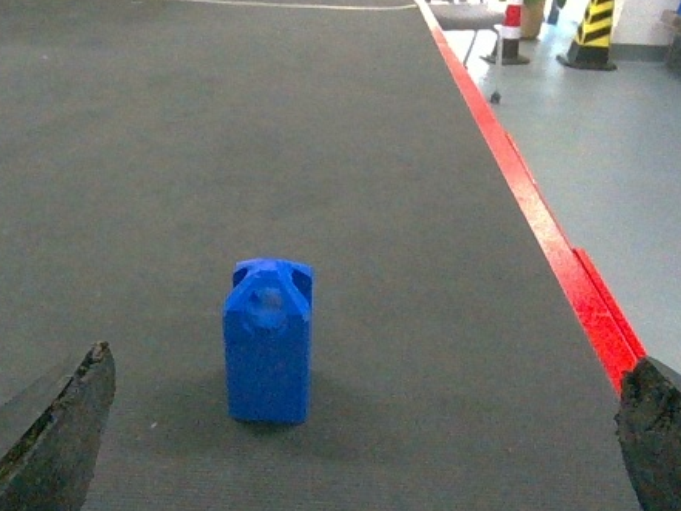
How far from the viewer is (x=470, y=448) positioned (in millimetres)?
355

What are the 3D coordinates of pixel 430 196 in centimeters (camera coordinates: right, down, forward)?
(9.0, -6.0, 63.0)

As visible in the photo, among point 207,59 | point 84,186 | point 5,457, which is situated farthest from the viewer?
point 207,59

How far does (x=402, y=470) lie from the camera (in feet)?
1.114

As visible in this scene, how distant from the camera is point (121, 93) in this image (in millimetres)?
836

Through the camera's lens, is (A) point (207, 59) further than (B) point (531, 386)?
Yes

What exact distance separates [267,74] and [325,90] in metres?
0.103

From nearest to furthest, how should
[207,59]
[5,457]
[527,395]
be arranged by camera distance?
[5,457] < [527,395] < [207,59]

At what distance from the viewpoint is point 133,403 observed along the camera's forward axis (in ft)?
1.193

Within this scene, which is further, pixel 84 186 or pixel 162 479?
pixel 84 186

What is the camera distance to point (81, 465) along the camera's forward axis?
3.43 inches

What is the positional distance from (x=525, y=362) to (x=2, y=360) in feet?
1.124

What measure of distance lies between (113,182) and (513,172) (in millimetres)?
432

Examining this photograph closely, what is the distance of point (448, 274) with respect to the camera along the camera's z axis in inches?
20.02

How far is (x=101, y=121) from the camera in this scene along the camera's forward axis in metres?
0.752

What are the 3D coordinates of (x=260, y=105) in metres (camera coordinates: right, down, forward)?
(-0.110, -0.204, 0.828)

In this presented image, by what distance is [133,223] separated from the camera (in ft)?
1.787

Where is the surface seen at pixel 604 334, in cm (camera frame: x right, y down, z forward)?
(18.3, 5.5, 44.1)

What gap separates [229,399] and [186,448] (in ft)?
0.115

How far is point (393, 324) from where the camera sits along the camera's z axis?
445 millimetres

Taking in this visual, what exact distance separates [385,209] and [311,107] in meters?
0.293

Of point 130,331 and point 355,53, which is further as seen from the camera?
point 355,53

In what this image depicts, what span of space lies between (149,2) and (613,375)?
4.139ft
